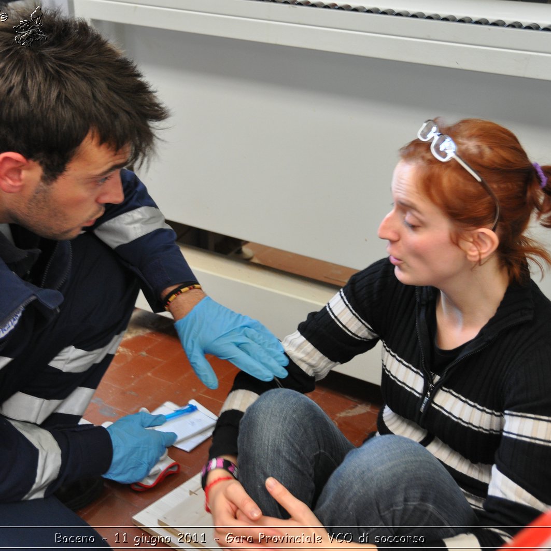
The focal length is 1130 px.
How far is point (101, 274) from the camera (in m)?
1.934
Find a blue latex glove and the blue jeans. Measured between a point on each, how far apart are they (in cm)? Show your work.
Blue latex glove: at (229, 342), depth ≈ 182.5 cm
Blue jeans: at (348, 475), depth ≈ 153.6 cm
Gap across the image ≈ 23.2 cm
Depth gap = 182.5 - 153.6 = 28.9 cm
Distance = √(gap across the image² + depth gap²) = √(23.2² + 28.9²) = 37.1 cm
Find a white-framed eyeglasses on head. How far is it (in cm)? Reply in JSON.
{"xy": [449, 153], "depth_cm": 153.1}
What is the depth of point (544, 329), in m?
1.545
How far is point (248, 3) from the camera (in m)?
2.139
